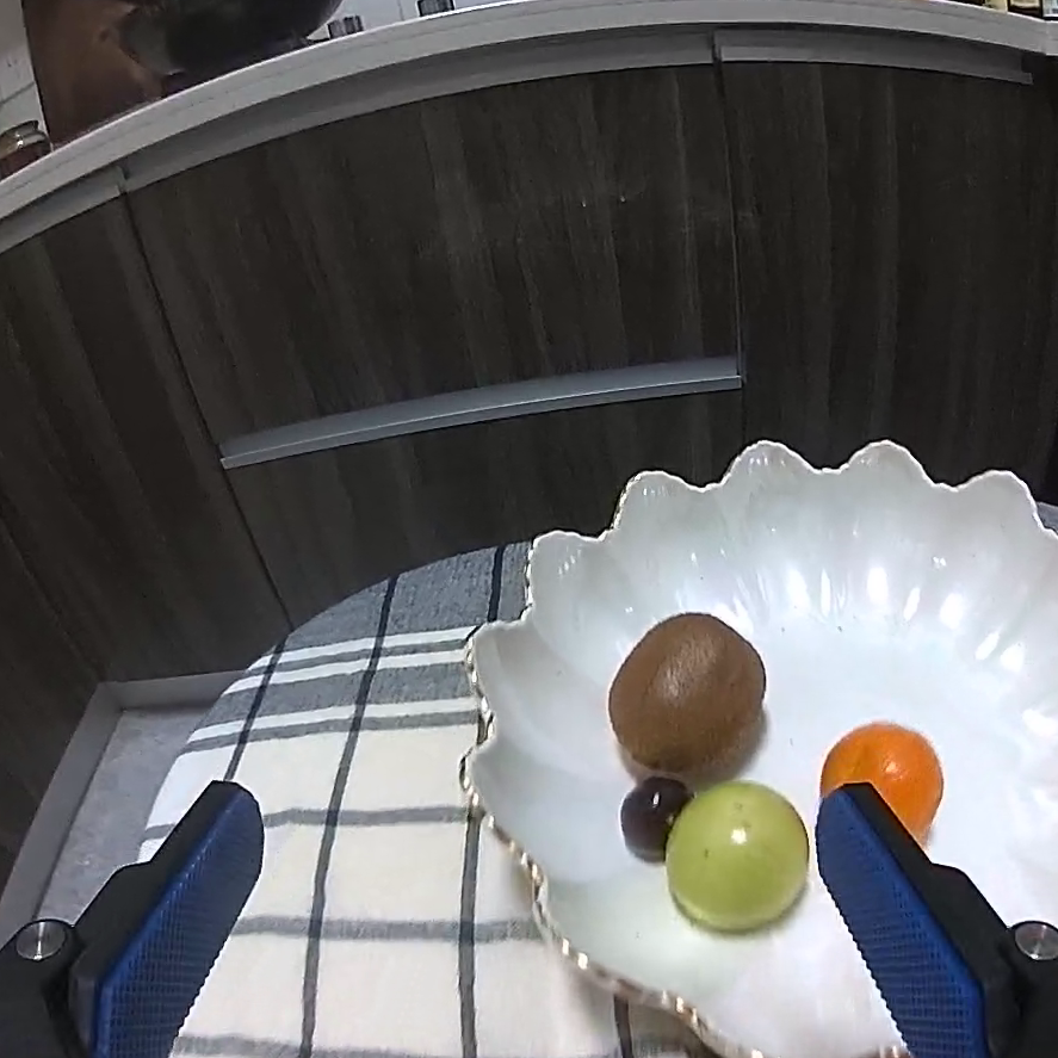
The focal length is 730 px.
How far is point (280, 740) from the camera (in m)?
0.341
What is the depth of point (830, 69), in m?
0.524
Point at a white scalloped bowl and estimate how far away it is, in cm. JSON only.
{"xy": [889, 592], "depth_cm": 32.5}
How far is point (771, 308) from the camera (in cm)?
68.7
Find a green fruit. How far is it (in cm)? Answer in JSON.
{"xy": [736, 851], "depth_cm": 21.1}
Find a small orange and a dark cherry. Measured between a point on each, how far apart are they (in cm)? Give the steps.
Small orange: at (882, 754), depth ≈ 23.1 cm
Dark cherry: at (656, 802), depth ≈ 24.9 cm
Difference in the image plane ≈ 8.0 cm
Depth difference = 24.9 − 23.1 = 1.8 cm
Total distance = √(difference in the image plane² + depth difference²) = √(8.0² + 1.8²) = 8.2 cm
